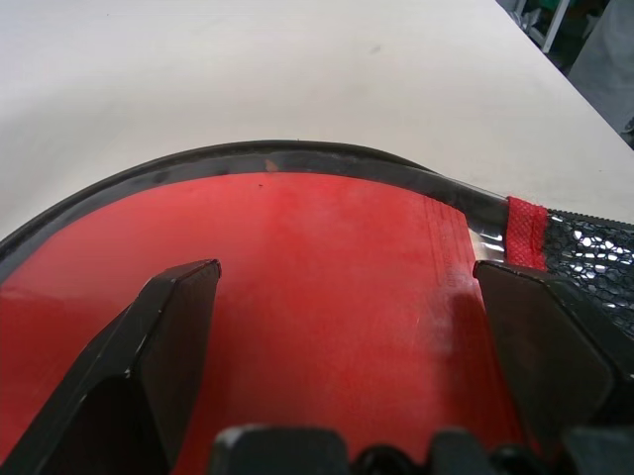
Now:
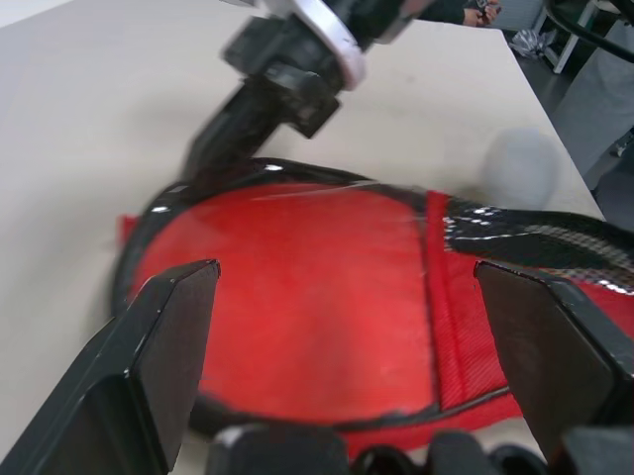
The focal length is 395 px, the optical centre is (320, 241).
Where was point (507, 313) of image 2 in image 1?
on the gripper
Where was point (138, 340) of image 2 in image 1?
on the gripper
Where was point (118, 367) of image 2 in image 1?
on the gripper
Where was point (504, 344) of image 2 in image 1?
on the gripper
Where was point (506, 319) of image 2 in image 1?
on the gripper
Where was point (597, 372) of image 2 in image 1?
on the gripper
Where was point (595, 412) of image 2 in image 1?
on the gripper
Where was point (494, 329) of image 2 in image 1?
on the gripper
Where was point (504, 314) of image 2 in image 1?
on the gripper
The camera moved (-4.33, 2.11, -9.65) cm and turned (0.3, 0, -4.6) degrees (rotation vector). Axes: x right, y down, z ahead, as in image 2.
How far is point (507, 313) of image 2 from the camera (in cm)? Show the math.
In image 1: it moves with the camera, so can't triangulate
Depth ≈ 8.9 cm
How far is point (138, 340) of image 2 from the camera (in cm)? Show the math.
In image 1: it moves with the camera, so can't triangulate
Depth ≈ 6.3 cm
